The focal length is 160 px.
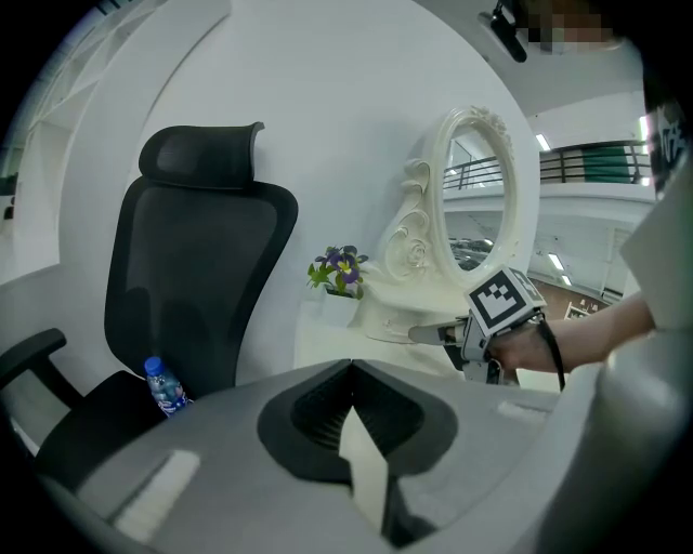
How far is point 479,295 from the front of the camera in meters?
0.168

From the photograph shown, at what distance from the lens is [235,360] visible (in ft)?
0.849

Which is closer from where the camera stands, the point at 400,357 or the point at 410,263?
the point at 400,357

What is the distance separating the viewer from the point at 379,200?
1.407ft

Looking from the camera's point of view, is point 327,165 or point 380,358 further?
point 327,165

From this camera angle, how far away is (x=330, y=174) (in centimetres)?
38.9

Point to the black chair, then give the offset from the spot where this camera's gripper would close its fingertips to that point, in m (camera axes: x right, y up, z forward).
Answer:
(195, 280), offset (-0.299, 0.049, 0.134)

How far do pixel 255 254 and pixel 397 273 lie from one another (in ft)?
1.067

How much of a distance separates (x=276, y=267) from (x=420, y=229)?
38.4 centimetres

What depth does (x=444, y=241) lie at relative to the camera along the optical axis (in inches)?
15.88

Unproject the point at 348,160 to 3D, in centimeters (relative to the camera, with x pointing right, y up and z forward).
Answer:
(-0.1, 32.2, 38.9)

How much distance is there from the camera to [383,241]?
381 mm

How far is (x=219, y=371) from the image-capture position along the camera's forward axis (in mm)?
251

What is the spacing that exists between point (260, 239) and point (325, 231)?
180 millimetres

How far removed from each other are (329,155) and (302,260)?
294 mm

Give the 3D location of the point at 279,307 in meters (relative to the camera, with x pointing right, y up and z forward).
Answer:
(-0.188, -0.080, 0.426)

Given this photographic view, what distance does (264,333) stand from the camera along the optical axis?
42.6 cm

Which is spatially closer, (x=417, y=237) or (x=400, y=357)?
(x=400, y=357)
